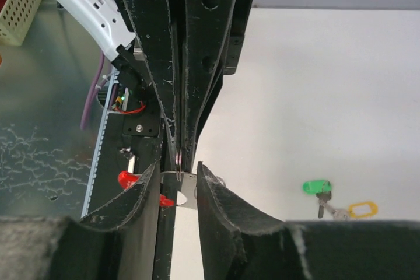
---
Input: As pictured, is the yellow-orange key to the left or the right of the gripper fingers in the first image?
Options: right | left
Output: right
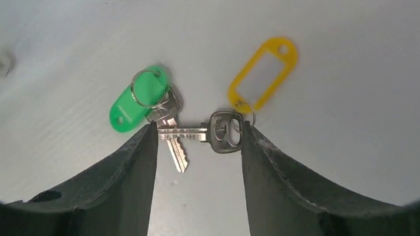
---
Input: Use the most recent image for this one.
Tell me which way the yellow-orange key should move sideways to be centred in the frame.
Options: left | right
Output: left
